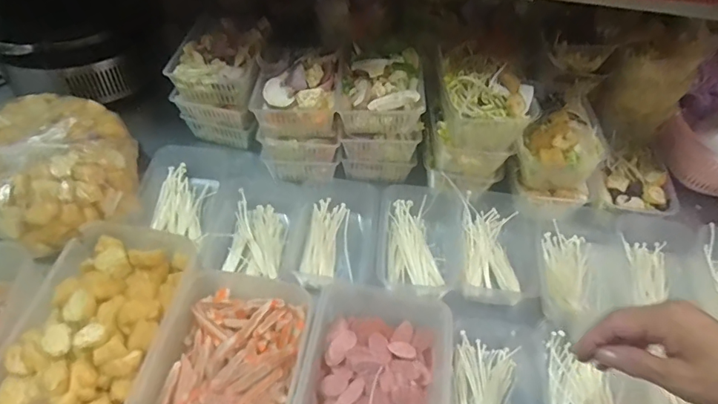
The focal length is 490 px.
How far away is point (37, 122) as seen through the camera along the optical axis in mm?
662

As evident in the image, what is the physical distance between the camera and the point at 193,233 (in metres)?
0.66

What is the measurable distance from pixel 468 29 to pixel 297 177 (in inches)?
12.30

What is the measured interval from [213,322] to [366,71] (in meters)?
0.36

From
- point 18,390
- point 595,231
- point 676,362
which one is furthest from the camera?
point 595,231

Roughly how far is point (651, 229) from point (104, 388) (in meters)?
0.66

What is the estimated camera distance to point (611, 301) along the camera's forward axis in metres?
0.58

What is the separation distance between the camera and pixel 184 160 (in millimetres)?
709

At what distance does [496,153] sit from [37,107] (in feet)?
2.06

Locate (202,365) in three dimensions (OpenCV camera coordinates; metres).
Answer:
(-0.164, 0.171, 0.510)

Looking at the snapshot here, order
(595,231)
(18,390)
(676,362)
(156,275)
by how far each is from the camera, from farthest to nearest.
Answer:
(595,231) > (156,275) > (18,390) > (676,362)

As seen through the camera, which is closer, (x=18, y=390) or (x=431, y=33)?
(x=18, y=390)

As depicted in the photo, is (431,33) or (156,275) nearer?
(156,275)

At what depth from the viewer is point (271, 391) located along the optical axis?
0.51 metres

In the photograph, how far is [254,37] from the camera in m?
0.69

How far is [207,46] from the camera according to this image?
67.3 cm

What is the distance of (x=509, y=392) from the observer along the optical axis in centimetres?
54.0

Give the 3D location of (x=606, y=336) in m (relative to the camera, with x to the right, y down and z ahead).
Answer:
(0.197, 0.107, 0.389)

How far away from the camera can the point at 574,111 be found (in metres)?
0.66

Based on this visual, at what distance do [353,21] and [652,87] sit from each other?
0.42 m

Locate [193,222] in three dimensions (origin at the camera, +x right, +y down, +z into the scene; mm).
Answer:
(-226, 28, 665)

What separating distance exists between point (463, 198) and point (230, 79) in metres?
0.35

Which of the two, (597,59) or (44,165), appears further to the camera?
(597,59)
